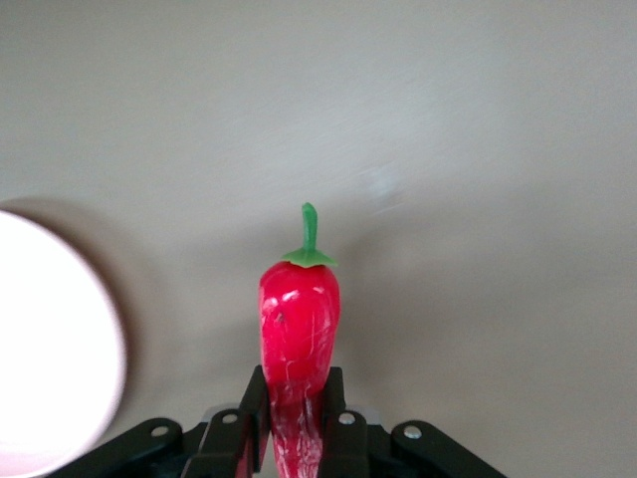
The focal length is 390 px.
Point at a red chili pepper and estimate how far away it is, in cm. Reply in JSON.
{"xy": [297, 339], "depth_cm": 13.1}
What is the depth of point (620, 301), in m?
0.262
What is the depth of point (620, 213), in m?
0.253
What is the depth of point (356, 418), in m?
0.118
